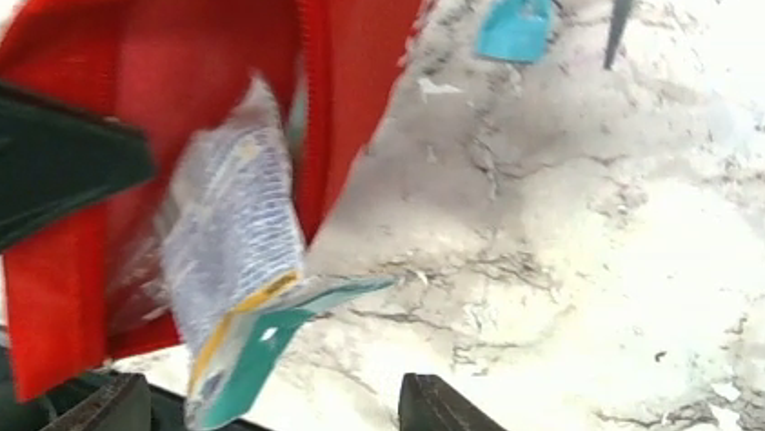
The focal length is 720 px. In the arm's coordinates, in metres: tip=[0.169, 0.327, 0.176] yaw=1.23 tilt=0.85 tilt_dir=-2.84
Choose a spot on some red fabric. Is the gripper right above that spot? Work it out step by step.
Red fabric: pixel (188, 4)
Spot straight below the gripper: (514, 264)
Gap right in the picture ≈ -0.042 m
Gap up in the picture ≈ 0.082 m
Picture right, in the arm's axes = (cos(yaw), sin(yaw)) = (cos(1.23), sin(1.23)) = (0.334, 0.942)
Picture up, in the arm's axes = (-sin(yaw), cos(yaw)) = (-0.942, 0.334)
Move = gap right × picture right + gap up × picture up = -0.042 × (0.334, 0.942) + 0.082 × (-0.942, 0.334) = (-0.091, -0.012) m
New position = tip + move = (0.169, 0.327) + (-0.091, -0.012) = (0.078, 0.315) m
Length of the move = √((-0.091)² + (-0.012)²) = 0.092 m
Lined up (within 0.02 m)? 0.092 ≥ 0.02, so no
